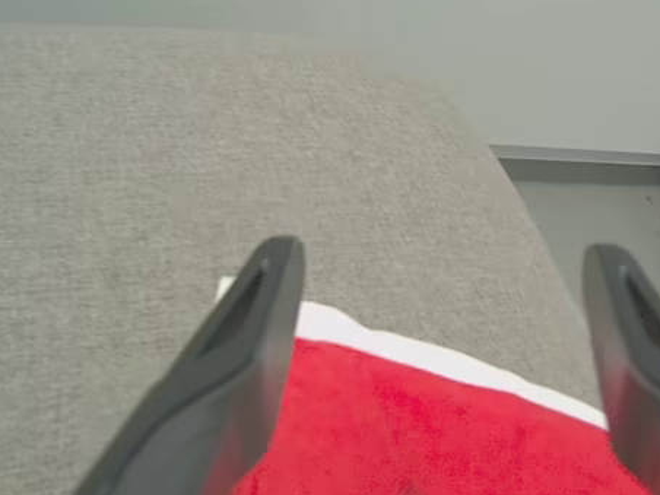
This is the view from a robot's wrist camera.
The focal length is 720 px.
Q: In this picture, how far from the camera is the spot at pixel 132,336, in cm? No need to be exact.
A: 22
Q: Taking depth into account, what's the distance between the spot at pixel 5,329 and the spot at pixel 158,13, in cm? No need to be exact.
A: 44
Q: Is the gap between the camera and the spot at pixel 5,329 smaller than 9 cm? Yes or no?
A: no
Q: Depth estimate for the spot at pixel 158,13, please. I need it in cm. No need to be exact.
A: 60
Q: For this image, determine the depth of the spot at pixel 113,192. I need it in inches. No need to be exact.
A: 10
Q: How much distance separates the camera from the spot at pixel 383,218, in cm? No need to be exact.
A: 27
